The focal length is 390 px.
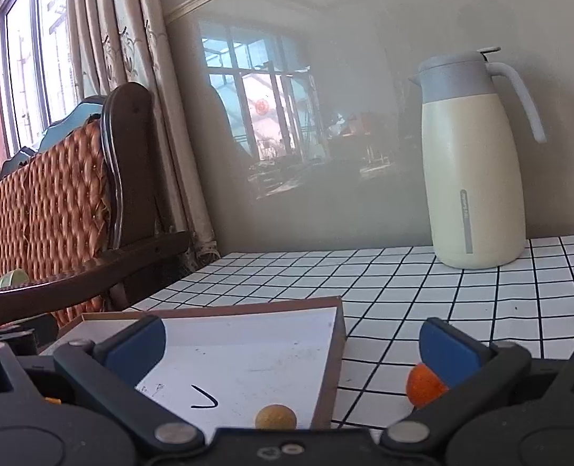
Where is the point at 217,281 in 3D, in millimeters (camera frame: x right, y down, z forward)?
(-116, 80, 651)

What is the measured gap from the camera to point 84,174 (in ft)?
2.52

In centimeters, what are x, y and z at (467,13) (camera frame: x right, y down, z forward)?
(27.3, -33.4, 48.9)

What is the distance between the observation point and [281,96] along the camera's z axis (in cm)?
69.8

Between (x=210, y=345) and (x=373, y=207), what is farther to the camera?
(x=373, y=207)

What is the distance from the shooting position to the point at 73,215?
790 millimetres

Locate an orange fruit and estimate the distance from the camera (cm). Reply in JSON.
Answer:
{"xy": [425, 385], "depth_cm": 23.5}

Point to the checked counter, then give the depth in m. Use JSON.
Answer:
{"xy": [489, 291], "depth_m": 0.396}

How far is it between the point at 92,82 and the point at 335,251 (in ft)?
2.35

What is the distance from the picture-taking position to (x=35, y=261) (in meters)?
0.93

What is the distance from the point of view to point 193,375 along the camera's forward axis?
360 mm

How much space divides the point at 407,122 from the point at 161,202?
536 millimetres

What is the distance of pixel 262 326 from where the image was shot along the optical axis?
1.292 ft

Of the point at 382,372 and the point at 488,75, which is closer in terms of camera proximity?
the point at 382,372

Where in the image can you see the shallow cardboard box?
[330, 376]

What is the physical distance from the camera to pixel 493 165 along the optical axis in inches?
16.72

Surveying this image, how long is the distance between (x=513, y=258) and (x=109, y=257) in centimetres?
64.9

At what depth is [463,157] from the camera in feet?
1.43

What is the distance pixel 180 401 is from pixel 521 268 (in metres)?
0.41

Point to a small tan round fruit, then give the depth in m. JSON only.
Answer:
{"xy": [274, 417], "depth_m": 0.247}

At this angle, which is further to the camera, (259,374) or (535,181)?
(535,181)

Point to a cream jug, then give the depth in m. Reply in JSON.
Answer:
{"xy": [473, 170], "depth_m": 0.431}
